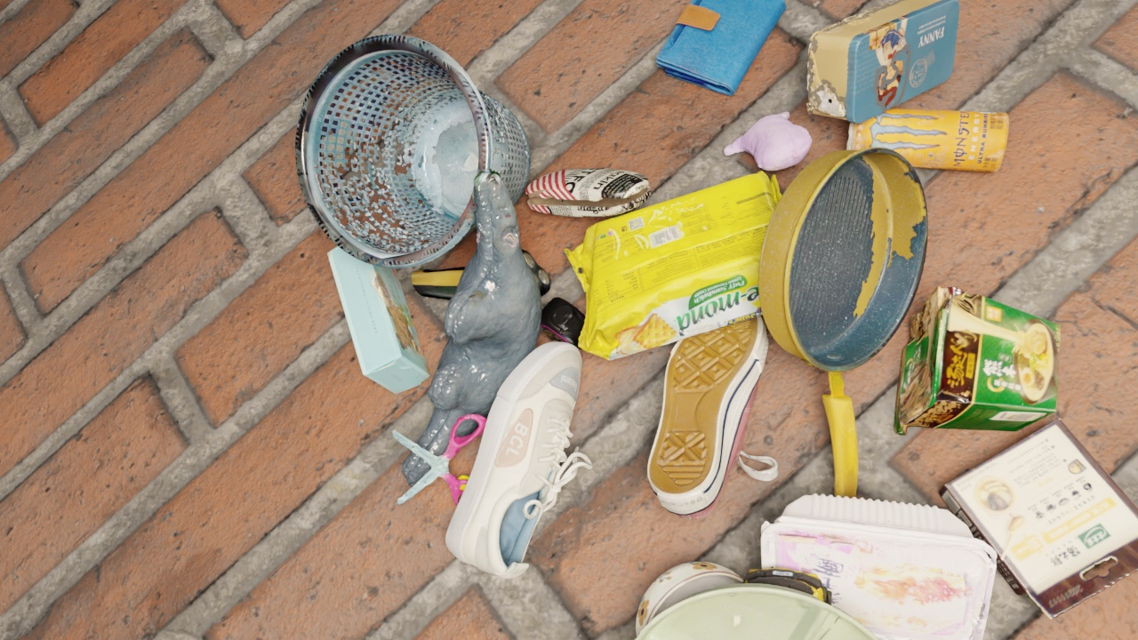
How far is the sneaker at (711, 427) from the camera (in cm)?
77.5
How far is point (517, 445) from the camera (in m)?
0.762
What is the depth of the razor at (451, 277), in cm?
92.7
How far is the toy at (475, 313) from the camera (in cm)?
82.9
